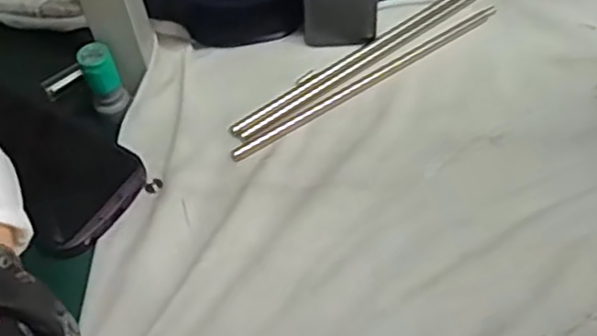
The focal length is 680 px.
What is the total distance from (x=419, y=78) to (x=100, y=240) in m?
0.237

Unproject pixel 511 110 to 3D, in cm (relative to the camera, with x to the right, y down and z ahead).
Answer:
(14.0, -3.8, 45.3)

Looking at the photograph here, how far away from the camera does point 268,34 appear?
0.527m

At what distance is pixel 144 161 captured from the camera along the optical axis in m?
0.440

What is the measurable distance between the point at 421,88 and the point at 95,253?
0.239m

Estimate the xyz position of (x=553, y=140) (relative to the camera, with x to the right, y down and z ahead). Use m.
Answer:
(0.162, -0.018, 0.440)

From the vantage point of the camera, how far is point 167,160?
442mm

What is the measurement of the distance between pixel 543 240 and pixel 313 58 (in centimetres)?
20.3

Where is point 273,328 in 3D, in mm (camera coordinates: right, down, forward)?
(-13, 86, 367)

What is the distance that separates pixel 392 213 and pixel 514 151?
93 mm

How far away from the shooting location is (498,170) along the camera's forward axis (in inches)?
16.91

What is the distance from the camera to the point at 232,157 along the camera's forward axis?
0.443 metres

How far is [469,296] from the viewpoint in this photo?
0.378 meters

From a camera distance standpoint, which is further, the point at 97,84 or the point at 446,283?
the point at 97,84

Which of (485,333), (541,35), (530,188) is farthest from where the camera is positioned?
(541,35)

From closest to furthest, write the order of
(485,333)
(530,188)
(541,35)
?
(485,333) → (530,188) → (541,35)

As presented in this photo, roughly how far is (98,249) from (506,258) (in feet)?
0.780

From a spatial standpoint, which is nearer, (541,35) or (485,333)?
(485,333)

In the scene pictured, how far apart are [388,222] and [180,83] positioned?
0.179 metres

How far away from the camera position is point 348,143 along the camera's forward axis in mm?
442

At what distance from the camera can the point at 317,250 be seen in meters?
0.396

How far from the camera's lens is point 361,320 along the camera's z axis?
1.210 feet
